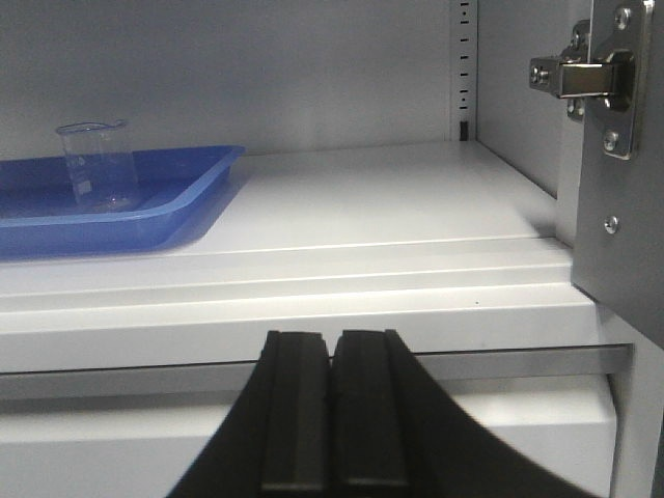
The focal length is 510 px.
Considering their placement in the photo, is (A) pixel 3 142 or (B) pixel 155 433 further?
(A) pixel 3 142

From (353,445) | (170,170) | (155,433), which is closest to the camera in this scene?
(353,445)

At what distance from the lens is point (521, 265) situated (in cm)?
28.4

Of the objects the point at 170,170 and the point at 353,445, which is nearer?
the point at 353,445

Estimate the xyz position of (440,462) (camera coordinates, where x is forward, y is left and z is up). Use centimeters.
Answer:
(6.9, -1.5, -3.1)

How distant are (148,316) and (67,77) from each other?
51.4cm

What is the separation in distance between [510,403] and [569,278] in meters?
0.074

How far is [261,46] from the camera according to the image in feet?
2.092

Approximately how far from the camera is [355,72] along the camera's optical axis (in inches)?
25.41

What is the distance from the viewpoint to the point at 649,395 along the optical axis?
0.832ft

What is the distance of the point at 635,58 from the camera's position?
201mm

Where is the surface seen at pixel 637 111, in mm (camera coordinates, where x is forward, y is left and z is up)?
(203, -120, 48)

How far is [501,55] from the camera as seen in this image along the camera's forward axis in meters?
0.517

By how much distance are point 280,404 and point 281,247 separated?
245 mm

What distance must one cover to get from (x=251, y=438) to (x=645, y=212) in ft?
0.624

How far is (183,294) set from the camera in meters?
0.282

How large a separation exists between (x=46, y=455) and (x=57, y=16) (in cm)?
54.4

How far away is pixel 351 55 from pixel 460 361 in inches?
18.61

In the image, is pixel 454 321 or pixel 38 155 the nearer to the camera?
pixel 454 321

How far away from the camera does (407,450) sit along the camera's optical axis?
0.078 m

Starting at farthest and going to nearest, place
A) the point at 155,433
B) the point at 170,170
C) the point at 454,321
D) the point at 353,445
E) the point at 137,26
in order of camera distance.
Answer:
the point at 137,26 > the point at 170,170 > the point at 155,433 > the point at 454,321 > the point at 353,445

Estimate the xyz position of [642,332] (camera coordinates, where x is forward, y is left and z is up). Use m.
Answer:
(0.214, -0.128, -0.041)

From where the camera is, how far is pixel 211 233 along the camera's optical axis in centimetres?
36.7
